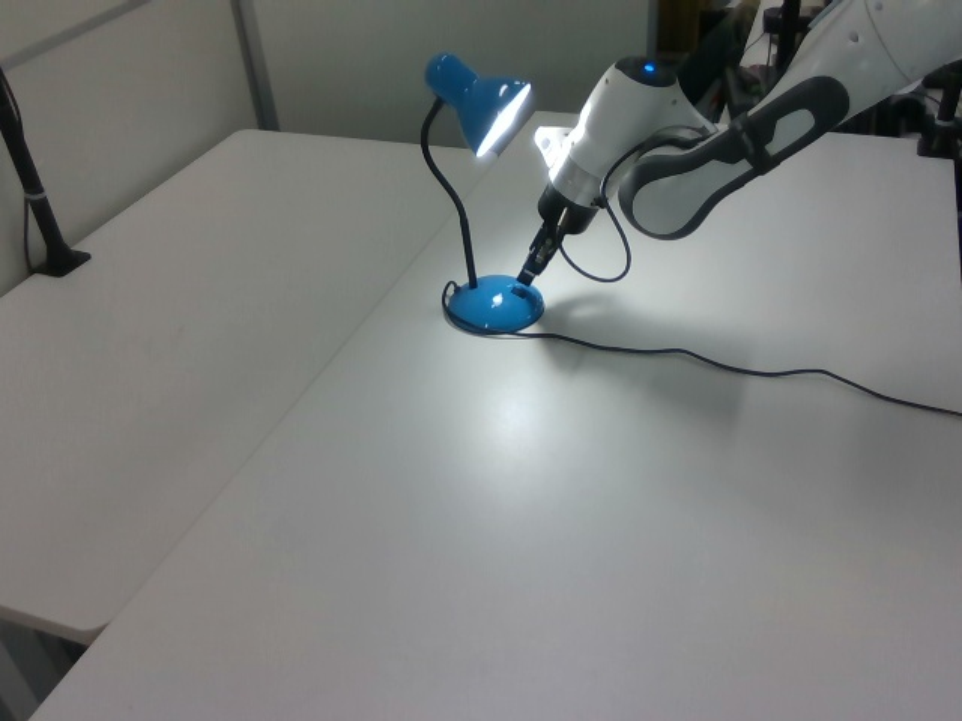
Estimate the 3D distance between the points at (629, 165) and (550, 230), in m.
0.134
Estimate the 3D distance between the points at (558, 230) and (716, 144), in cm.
26.9
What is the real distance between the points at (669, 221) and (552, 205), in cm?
19.7
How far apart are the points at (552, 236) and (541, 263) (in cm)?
3.7
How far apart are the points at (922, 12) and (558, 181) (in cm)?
43.1
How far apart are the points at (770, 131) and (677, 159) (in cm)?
10.1
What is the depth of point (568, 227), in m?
1.175
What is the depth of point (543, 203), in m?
1.177
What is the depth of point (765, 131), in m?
0.941
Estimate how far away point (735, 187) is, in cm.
98.3
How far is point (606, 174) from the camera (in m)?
1.105
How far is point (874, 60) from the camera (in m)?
0.904
